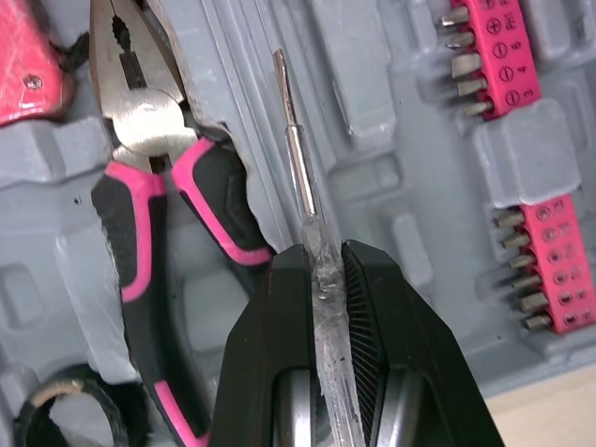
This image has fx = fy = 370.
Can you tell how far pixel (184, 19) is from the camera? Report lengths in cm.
11.5 cm
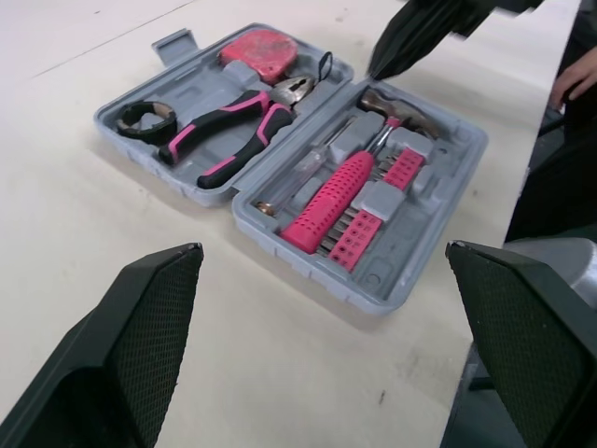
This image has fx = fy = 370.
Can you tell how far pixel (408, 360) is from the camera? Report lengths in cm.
20.5 cm
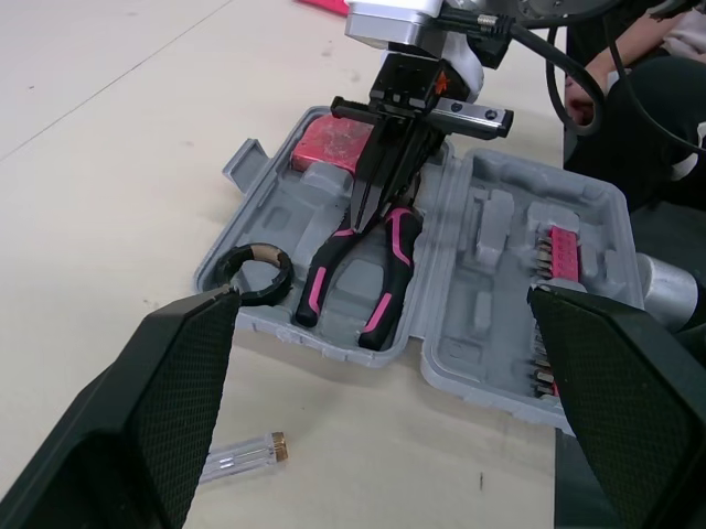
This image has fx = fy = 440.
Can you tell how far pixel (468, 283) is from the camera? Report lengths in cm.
25.8 cm
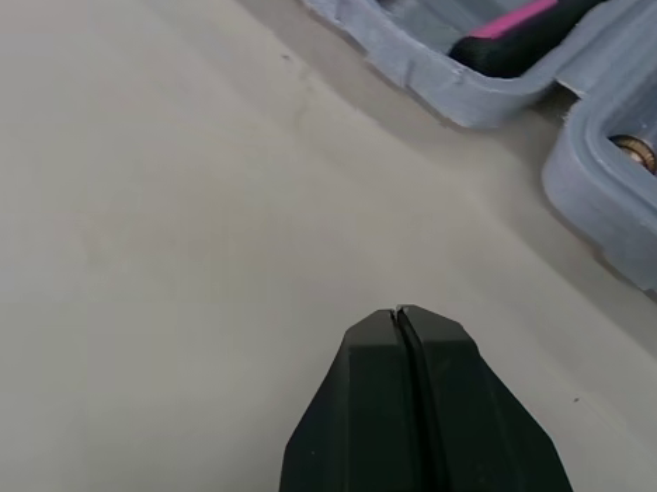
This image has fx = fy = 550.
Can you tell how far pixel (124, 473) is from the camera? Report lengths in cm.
10.3 cm
